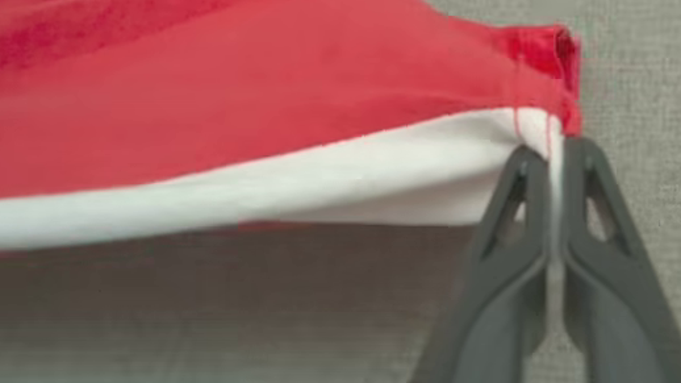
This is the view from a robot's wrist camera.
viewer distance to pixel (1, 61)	0.289 m
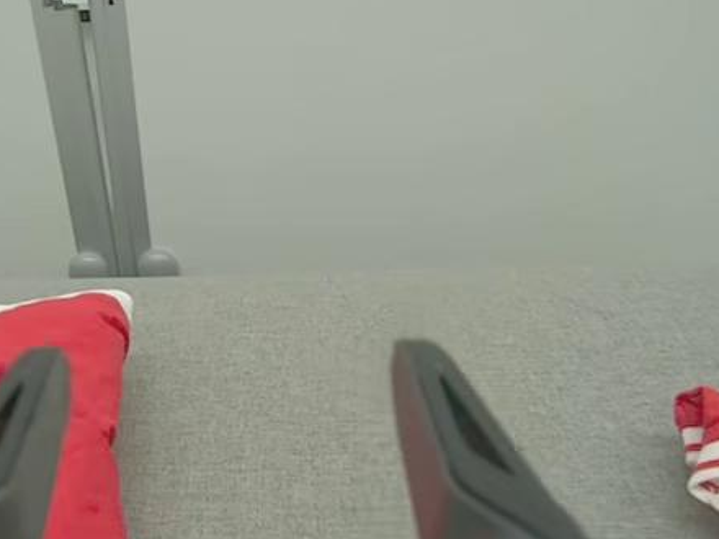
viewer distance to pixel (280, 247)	0.770 m
